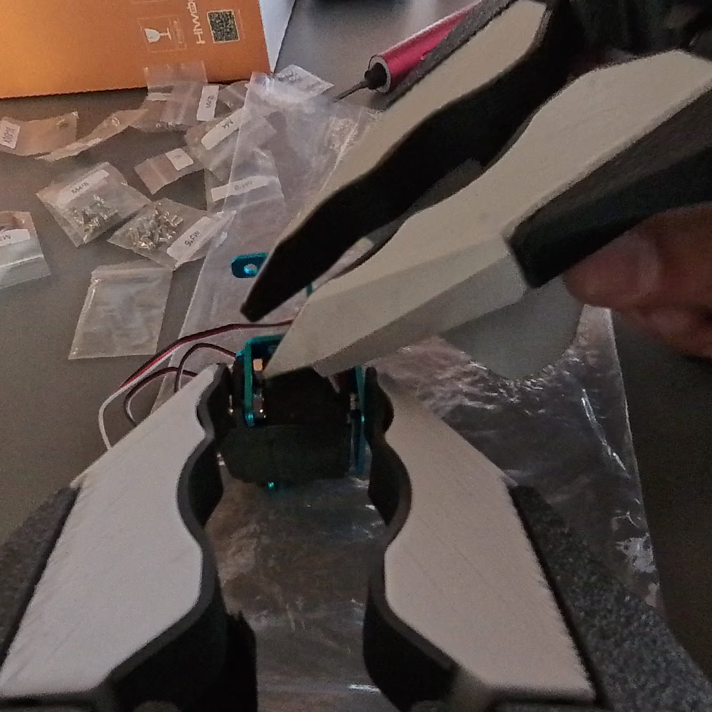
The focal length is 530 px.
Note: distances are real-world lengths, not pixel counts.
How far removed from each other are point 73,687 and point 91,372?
185 mm

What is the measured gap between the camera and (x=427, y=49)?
0.337 meters

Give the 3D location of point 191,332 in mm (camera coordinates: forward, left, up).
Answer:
(228, 73, 9)

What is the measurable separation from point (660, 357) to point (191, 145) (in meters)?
0.257

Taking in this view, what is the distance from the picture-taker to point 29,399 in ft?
0.688

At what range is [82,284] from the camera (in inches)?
9.91

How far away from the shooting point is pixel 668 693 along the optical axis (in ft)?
0.202

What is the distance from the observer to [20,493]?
18.2 centimetres

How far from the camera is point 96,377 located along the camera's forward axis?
0.708ft

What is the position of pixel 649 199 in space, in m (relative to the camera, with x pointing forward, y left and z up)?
(0.097, -0.047, 0.024)

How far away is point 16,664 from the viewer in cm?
5.6

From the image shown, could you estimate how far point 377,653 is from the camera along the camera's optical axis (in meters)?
0.071

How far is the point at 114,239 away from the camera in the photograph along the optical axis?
0.881 feet

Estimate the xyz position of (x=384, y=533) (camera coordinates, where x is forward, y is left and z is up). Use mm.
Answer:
(171, -9, -60)

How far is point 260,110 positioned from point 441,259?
24.4 cm
